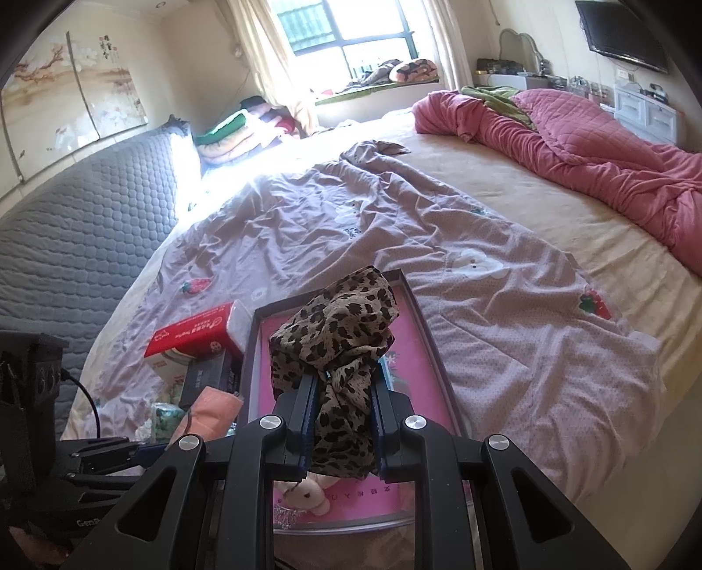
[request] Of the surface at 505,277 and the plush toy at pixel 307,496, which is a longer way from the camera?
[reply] The surface at 505,277.
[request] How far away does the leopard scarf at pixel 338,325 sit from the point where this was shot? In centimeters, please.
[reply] Approx. 11.1 centimeters.
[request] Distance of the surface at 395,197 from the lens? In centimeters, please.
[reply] Approx. 57.2 centimeters.
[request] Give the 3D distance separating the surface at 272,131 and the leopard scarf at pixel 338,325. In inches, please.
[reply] Approx. 82.5 inches.
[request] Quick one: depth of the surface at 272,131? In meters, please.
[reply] Approx. 1.686 meters.
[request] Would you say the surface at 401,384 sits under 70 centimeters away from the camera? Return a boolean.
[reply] True
